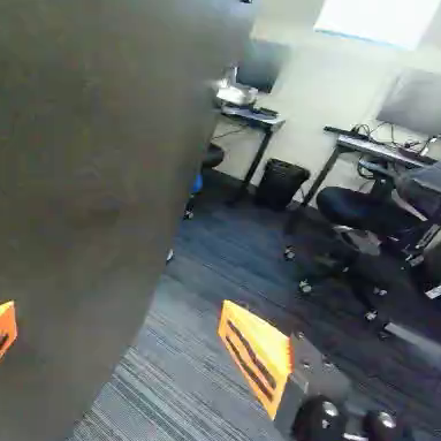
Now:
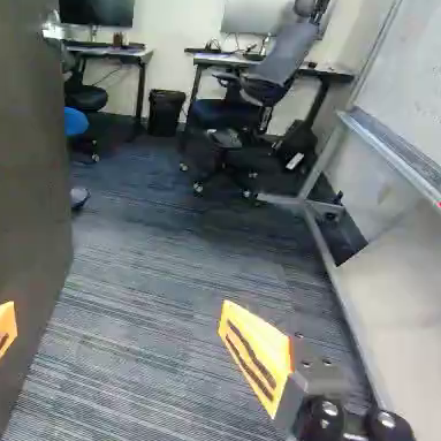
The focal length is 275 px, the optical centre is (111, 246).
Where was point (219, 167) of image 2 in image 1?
[338, 269]
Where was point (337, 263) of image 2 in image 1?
out of view
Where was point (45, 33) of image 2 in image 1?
[219, 93]
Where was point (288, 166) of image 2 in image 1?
[428, 294]
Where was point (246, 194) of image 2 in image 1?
[371, 316]
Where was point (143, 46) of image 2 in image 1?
[275, 114]
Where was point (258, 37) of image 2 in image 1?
[422, 134]
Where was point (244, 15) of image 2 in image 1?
[411, 108]
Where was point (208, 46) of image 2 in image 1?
[356, 130]
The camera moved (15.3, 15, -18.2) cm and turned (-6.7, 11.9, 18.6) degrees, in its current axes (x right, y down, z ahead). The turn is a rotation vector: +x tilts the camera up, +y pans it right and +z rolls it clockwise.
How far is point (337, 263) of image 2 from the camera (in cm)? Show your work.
Match in image 1: out of view, so can't triangulate
Estimated depth ≈ 153.7 cm
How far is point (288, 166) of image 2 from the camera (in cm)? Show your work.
Match in image 1: (428, 294)
Lens distortion: too large to triangulate
Estimated depth ≈ 237.7 cm
